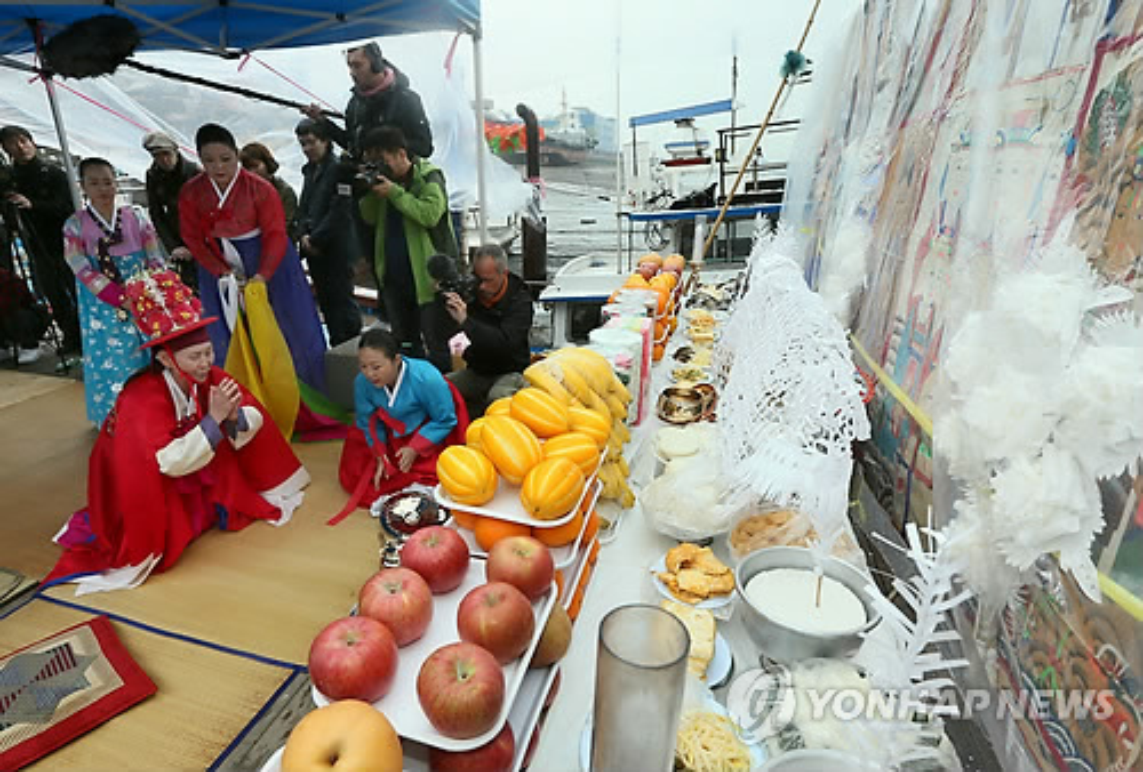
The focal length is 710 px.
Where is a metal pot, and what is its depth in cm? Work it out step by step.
Pixel: (796, 638)
Edge pixels: (734, 572), (860, 638)
Apparent size = √((860 − 734)² + (638 − 572)²) = 142 px
Real size ≈ 22.0 cm
Distance from the camera = focal length × real size / apparent size = 710 × 22.0 / 142 = 110.0 cm
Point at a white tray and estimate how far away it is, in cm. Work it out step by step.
Pixel: (435, 640)
Edge pixels: (394, 727), (554, 583)
Apparent size = √((554 − 394)² + (727 − 583)²) = 215 px
Real size ≈ 27.6 cm
Distance from the camera = focal length × real size / apparent size = 710 × 27.6 / 215 = 91.1 cm
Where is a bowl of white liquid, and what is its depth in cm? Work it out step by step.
Pixel: (803, 604)
Edge pixels: (734, 579), (872, 629)
Apparent size = √((872 − 734)² + (629 − 579)²) = 147 px
Real size ≈ 23.9 cm
Distance from the camera = focal length × real size / apparent size = 710 × 23.9 / 147 = 115.4 cm
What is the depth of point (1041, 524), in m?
0.889
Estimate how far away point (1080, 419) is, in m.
0.875
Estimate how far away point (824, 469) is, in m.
1.167
